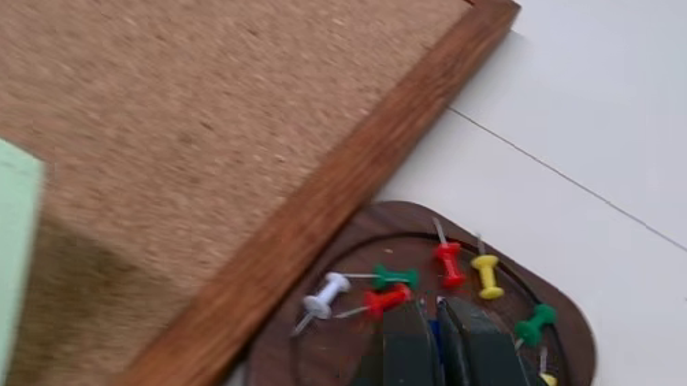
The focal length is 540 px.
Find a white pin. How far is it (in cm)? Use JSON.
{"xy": [318, 305], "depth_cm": 14.7}
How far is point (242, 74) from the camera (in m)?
0.187
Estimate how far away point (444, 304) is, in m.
0.095
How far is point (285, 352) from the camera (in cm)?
13.9
